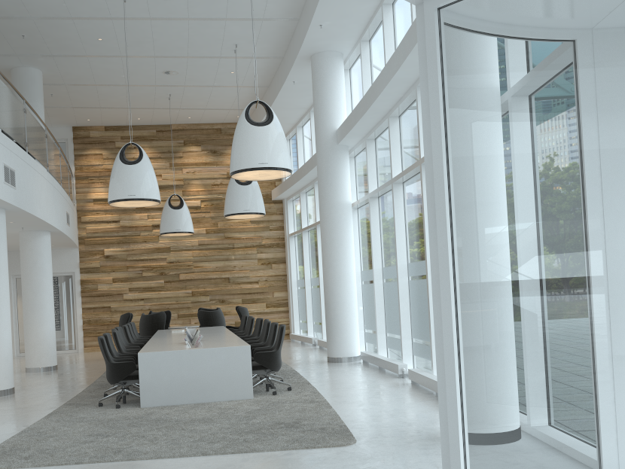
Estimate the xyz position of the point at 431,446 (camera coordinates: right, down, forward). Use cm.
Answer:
(105, 187, 580)

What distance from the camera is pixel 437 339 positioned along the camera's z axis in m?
4.01

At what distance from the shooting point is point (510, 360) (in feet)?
12.0

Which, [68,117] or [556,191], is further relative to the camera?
[68,117]

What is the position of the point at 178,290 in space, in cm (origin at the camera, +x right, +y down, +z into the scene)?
(-402, 168, 1992)

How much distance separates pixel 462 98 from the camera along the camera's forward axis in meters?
3.93

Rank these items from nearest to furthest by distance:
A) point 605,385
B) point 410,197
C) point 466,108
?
point 605,385
point 466,108
point 410,197

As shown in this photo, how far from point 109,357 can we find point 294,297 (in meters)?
11.5

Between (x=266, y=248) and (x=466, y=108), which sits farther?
(x=266, y=248)

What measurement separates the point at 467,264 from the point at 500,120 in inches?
32.3

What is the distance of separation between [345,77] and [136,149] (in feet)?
27.2

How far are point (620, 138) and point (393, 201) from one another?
773 centimetres

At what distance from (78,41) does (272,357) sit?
27.0 ft

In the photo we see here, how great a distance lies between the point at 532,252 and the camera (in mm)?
3599

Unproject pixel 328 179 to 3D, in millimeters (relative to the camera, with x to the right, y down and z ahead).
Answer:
(316, -1075, 13297)

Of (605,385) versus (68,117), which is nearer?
(605,385)

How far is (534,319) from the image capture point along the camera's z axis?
358cm

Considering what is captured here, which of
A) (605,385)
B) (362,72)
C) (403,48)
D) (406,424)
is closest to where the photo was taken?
(605,385)

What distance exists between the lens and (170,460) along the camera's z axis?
227 inches

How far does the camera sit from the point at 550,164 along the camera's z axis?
11.7 ft

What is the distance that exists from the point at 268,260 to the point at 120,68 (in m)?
7.48

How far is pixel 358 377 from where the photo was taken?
1065 cm

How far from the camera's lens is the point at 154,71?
1567 centimetres
